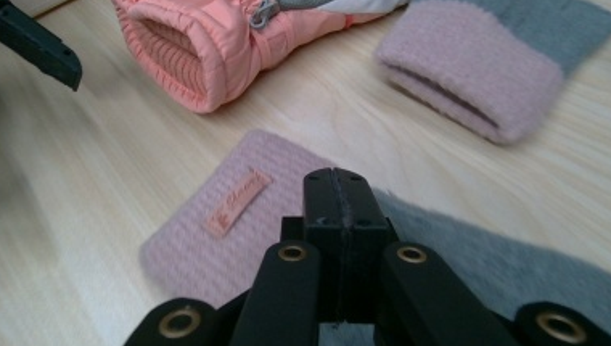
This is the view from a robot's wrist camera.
the surface at <492, 100> z-depth:
15 centimeters
the pink-and-grey glove near <221, 219> depth estimate:
15 centimeters
camera range to the surface at <600, 275>:
13 centimeters
farther item, the surface at <219, 53> vs the surface at <283, 275>:
The surface at <219, 53>
estimated depth of the surface at <399, 200>:
15 centimeters
